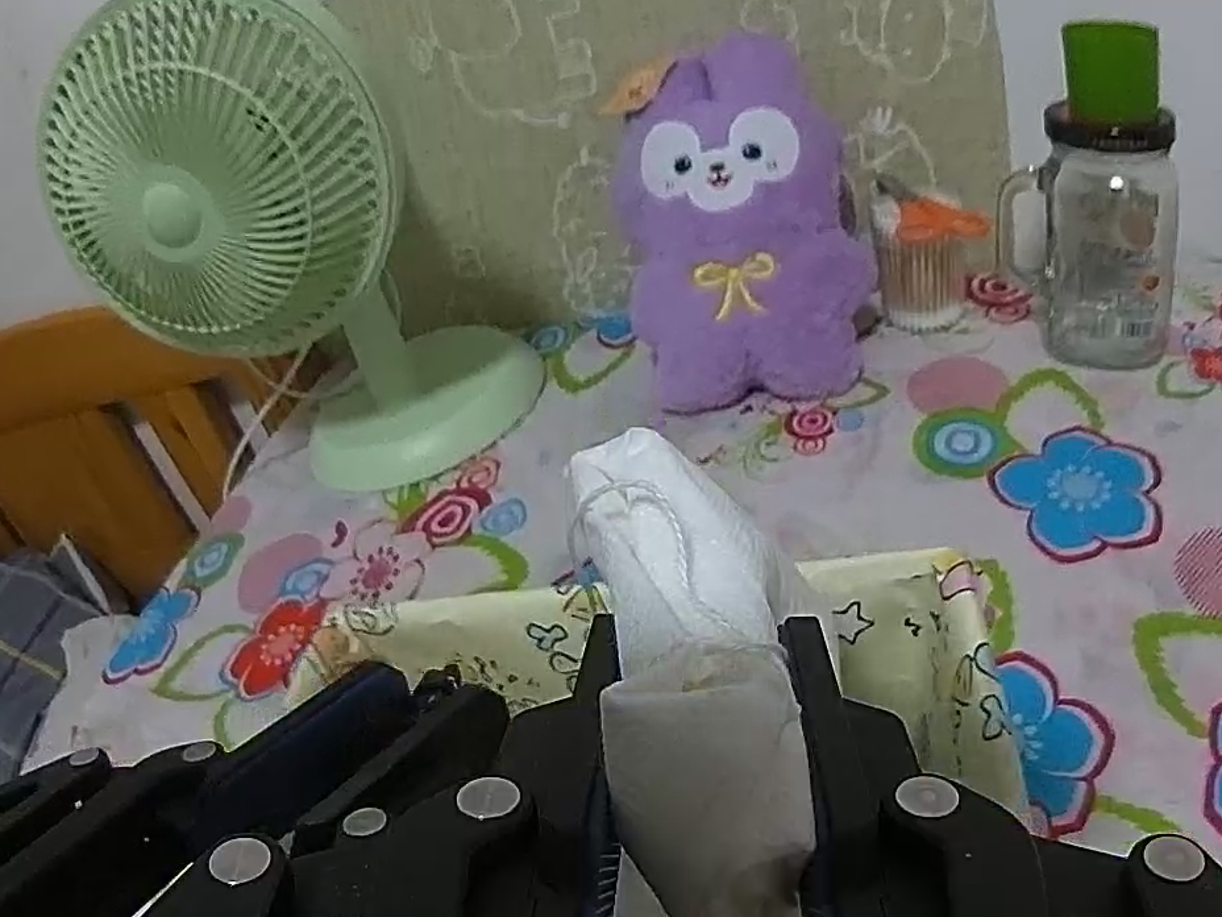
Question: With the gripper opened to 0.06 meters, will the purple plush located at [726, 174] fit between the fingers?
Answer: No.

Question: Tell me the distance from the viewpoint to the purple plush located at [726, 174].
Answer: 42.6 centimeters.

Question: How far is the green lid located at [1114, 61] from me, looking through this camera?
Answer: Approximately 32.8 centimeters.

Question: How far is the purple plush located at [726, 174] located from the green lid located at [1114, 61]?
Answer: Looks like 21.5 centimeters.

